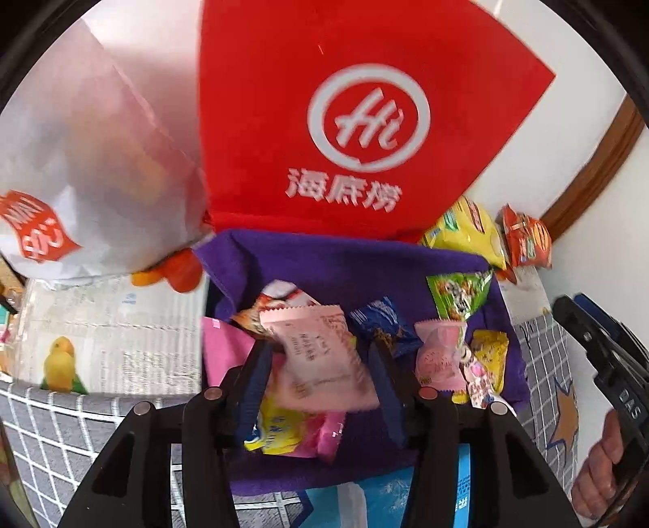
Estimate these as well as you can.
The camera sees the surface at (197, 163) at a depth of 22.0 cm.
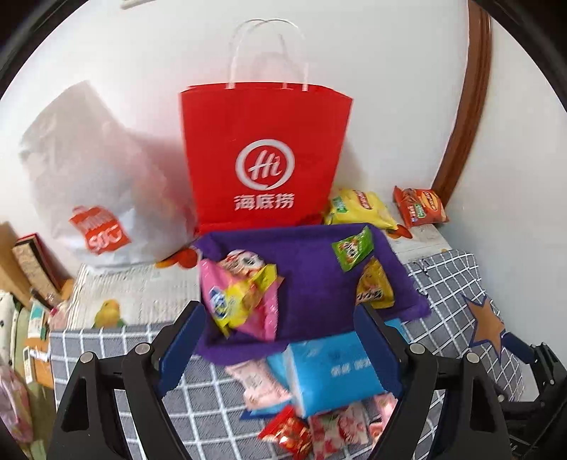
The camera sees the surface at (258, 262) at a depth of 29.7 cm.
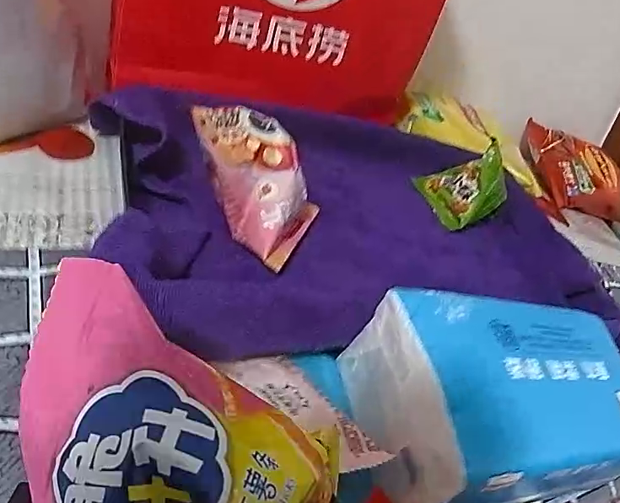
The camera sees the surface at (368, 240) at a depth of 32.9 cm.
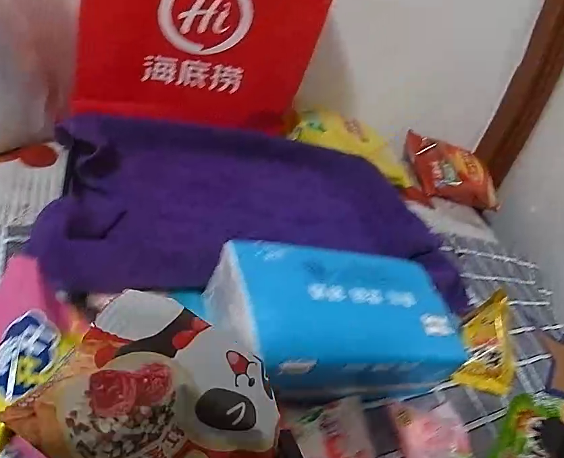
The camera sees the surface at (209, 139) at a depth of 42.2 cm.
